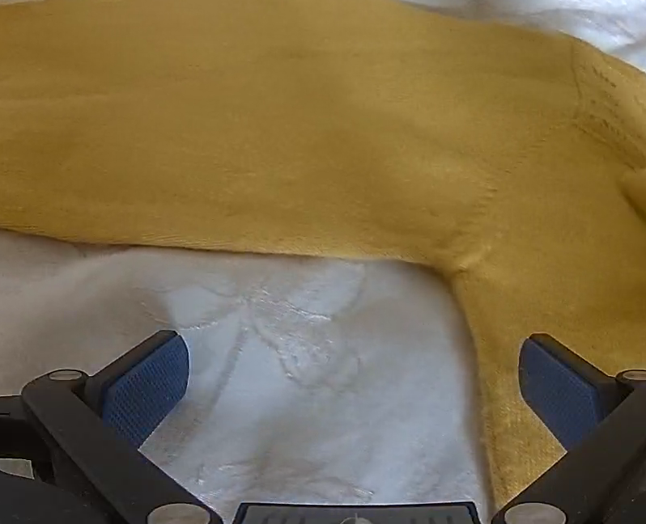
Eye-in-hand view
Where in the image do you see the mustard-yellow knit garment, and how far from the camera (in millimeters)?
(217,116), 202 mm
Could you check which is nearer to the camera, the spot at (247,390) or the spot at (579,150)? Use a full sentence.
Of the two, the spot at (247,390) and the spot at (579,150), the one nearest the camera is the spot at (247,390).
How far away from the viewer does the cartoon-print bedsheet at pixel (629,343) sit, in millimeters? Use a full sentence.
I'd need a view that shows the cartoon-print bedsheet, and this one doesn't.
